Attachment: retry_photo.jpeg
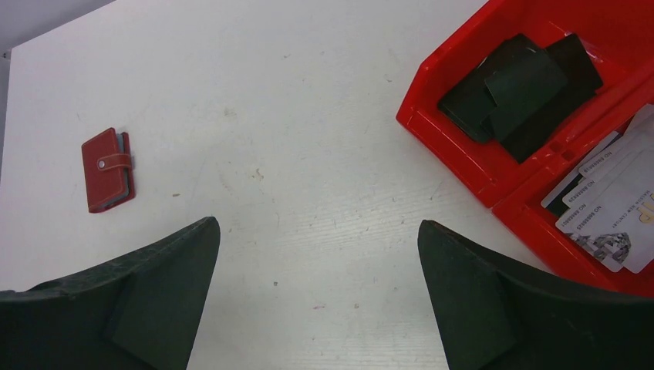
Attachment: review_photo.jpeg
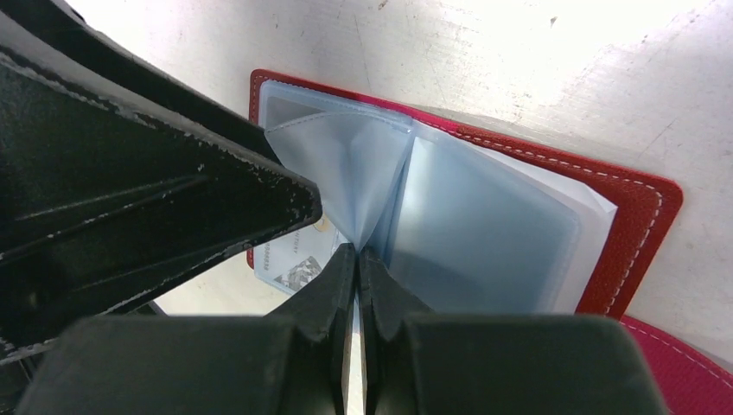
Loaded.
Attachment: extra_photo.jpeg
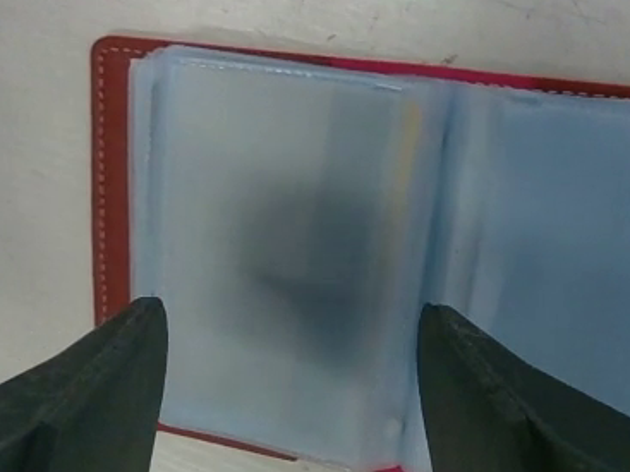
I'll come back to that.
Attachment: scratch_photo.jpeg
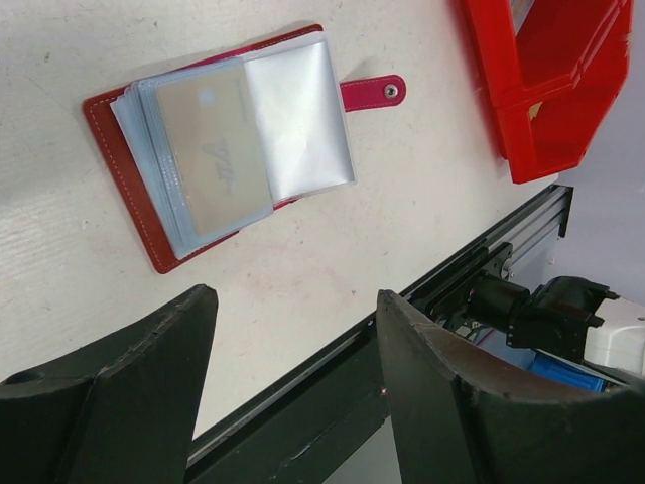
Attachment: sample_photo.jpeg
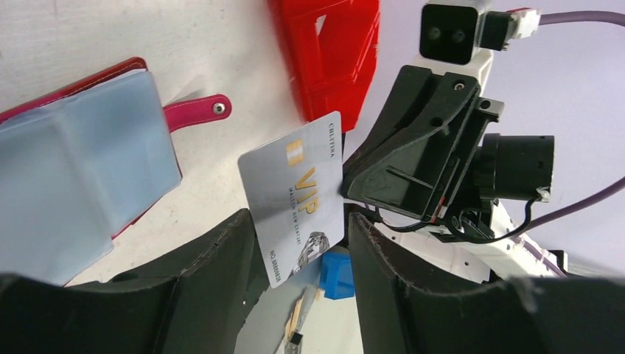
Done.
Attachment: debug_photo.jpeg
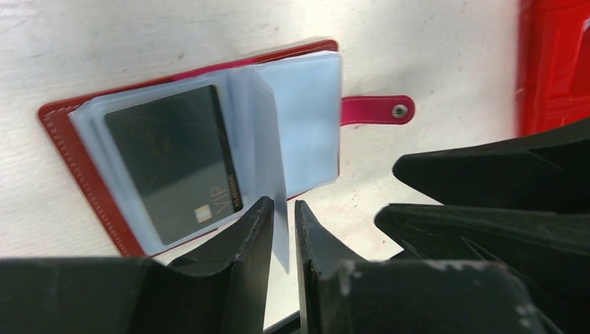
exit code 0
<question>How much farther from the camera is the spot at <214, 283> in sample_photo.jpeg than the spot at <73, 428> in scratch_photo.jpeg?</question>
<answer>0.03 metres</answer>
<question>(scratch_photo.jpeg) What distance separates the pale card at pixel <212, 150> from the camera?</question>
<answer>around 0.24 metres</answer>
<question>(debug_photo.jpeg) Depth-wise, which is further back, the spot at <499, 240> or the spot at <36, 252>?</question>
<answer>the spot at <36, 252></answer>
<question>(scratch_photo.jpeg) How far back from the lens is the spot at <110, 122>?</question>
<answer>around 0.21 metres</answer>
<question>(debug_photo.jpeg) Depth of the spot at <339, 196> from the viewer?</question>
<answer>around 0.26 metres</answer>
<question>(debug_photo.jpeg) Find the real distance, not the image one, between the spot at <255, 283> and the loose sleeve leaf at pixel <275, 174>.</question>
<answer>around 0.08 metres</answer>
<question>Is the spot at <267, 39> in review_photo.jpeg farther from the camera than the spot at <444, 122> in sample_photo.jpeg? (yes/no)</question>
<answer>no</answer>
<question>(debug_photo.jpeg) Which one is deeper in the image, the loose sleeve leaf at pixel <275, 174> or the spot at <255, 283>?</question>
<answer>the loose sleeve leaf at pixel <275, 174></answer>
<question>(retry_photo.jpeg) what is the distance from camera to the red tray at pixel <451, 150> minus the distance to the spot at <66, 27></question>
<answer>around -0.31 metres</answer>
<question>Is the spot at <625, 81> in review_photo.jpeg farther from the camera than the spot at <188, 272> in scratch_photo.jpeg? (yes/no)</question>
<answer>no</answer>
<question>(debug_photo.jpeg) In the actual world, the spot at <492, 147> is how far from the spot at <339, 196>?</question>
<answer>around 0.13 metres</answer>
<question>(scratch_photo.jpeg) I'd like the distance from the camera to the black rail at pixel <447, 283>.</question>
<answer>around 0.53 metres</answer>
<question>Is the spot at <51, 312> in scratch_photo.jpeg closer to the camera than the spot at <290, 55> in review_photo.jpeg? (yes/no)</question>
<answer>no</answer>
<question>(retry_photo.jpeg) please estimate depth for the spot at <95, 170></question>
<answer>around 0.48 metres</answer>
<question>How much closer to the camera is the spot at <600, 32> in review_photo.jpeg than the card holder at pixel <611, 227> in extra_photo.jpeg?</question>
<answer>0.07 metres</answer>
